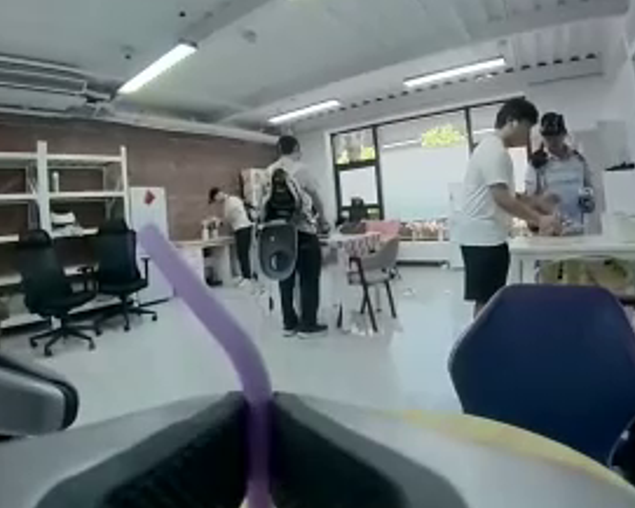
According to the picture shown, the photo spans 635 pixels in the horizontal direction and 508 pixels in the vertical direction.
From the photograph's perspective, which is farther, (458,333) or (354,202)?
(354,202)

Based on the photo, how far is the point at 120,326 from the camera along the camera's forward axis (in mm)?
3364

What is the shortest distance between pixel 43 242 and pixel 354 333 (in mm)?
3198

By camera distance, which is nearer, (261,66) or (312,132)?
(261,66)

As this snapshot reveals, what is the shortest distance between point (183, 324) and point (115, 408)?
1.704 meters

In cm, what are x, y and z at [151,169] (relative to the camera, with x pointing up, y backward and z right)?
(124.2, -477.6, -245.5)

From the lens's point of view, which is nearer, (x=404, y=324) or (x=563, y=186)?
(x=563, y=186)

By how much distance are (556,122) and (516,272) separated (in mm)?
1169

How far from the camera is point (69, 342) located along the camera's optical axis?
111.47 inches

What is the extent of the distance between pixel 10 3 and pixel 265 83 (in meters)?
3.430

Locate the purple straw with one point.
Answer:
(219, 314)

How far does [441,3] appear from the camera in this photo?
3.001m

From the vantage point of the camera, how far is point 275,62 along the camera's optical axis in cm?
402.6

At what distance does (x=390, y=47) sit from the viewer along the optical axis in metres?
3.938

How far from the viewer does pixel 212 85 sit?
4464 mm

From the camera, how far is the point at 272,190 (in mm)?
2937

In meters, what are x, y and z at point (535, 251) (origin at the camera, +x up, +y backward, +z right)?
(-0.005, -1.914, 1.239)

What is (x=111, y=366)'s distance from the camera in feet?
7.937
